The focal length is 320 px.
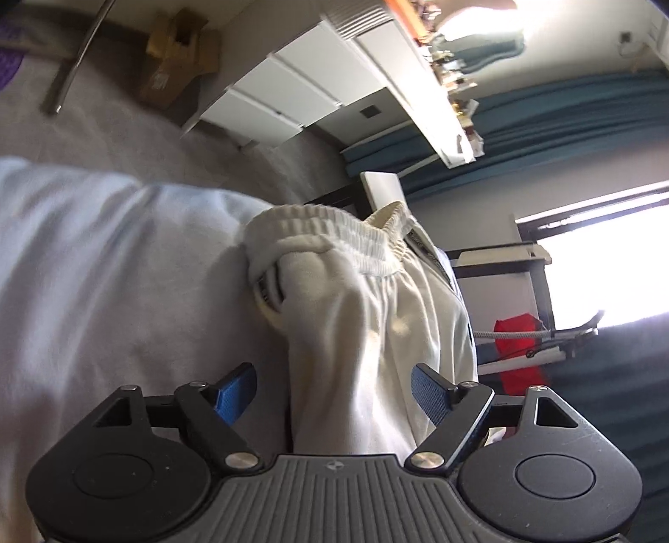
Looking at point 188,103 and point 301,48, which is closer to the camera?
point 301,48

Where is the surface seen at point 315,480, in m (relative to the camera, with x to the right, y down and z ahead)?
(-0.004, 0.041, 0.052)

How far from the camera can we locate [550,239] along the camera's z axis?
1521 mm

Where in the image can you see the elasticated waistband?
(332,239)

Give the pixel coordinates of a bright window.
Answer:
(608, 277)

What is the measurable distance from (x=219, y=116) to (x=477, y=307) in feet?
4.969

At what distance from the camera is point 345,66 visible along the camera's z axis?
792 millimetres

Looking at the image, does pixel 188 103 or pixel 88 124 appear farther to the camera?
pixel 188 103

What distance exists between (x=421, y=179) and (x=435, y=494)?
1.836 meters

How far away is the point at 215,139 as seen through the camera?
1.078 meters

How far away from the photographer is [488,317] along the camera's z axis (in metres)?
1.566

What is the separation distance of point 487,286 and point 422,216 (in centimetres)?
56.4

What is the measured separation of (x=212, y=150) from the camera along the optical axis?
1052 millimetres

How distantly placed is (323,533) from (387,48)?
0.988m

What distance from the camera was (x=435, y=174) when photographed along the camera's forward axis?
1682 mm

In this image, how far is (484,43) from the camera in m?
1.135

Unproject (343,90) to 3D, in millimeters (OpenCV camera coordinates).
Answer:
(28, -585, 898)

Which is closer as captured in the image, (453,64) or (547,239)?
(453,64)

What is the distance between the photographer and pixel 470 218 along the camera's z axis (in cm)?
169.0
